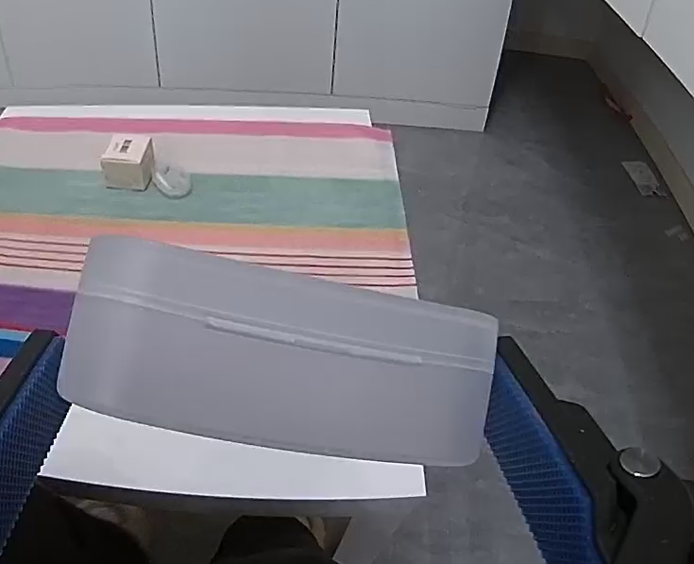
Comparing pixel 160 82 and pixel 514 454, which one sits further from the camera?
pixel 160 82

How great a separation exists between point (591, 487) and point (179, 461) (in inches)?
16.77

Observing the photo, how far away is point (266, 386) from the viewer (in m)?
0.098

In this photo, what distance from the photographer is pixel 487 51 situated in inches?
55.51

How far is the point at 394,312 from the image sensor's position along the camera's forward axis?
0.344ft

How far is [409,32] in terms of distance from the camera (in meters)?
1.370

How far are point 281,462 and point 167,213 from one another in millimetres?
318

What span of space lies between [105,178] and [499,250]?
911mm

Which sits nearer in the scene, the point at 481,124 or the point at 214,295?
the point at 214,295

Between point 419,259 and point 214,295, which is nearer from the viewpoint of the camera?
point 214,295

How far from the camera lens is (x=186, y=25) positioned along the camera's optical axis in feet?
4.379

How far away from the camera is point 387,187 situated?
0.698 m

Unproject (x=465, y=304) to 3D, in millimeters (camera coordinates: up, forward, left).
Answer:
(-50, 1190, -244)

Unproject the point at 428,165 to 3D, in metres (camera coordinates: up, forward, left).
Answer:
(0.295, 1.478, -0.213)

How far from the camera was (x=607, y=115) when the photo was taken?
5.719ft

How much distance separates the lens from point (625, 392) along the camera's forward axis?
1.073 meters

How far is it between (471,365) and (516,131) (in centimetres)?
164.5
